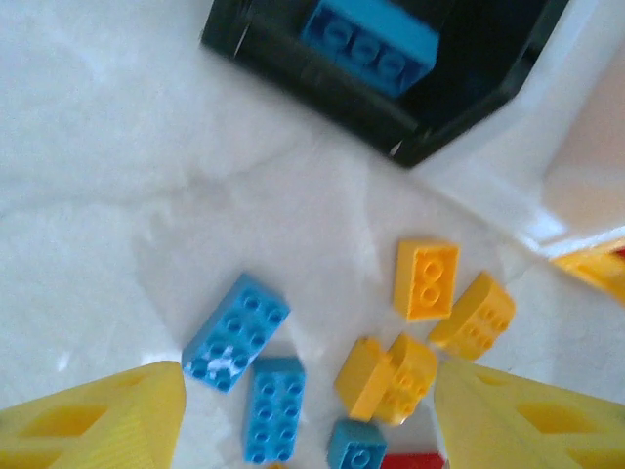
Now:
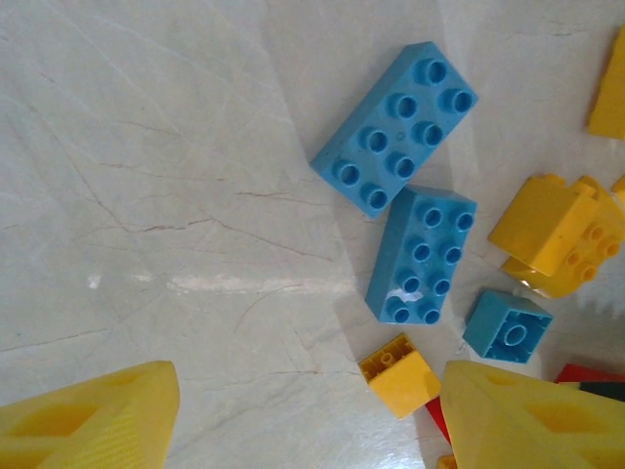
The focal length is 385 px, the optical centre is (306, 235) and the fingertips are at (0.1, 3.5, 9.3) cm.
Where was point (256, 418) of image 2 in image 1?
out of view
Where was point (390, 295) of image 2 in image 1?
[248, 444]
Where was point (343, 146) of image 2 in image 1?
[197, 349]
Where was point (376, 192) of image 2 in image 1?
[220, 382]
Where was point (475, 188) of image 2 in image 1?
[315, 351]
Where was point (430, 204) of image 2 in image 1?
[266, 381]
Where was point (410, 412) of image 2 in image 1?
out of view
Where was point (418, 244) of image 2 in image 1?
[262, 408]
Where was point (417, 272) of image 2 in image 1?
[267, 425]
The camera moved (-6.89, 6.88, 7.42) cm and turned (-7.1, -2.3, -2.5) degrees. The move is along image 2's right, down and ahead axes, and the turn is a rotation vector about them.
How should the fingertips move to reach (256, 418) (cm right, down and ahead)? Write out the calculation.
In image 1: out of view, so can't triangulate
Estimated depth: about 21.2 cm
Right of the camera = (x - centre x) * depth / focal length = (256 - 306) * 21.2 / 385 = -2.8 cm
Down from the camera = (y - centre y) * depth / focal length = (418 - 235) * 21.2 / 385 = 10.1 cm
From the fingertips = (right, down, depth) - fingertips = (-2.8, 10.1, 21.2) - (0.1, 3.5, 9.3) = (-2.9, 6.6, 11.9) cm
Would the fingertips close on that exact spot? no
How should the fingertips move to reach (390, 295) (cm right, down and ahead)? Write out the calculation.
In image 1: (248, 444)
Lens distortion: small
With the camera's turn undone = (248, 444) rotated by (7.1, 2.3, 2.5) degrees = (259, 383)
Parallax in x = 259 - 390 = -131 px
Pixels from centre = 259 - 306 = -47 px
Depth = (focal length * move right - pixels from centre * move ahead) / parallax = (385 * (-6.89) - (-47) * 7.42) / (-131) = (-2652.65 - (-348.74)) / (-131) = -2303.91 / (-131) = 17.6 cm
Right of the camera = (x - centre x) * depth / focal length = (390 - 306) * 17.6 / 385 = 3.8 cm
Down from the camera = (y - centre y) * depth / focal length = (295 - 235) * 17.6 / 385 = 2.7 cm
From the fingertips = (right, down, depth) - fingertips = (3.8, 2.7, 17.6) - (0.1, 3.5, 9.3) = (3.7, -0.8, 8.3) cm
Would the fingertips close on that exact spot? no
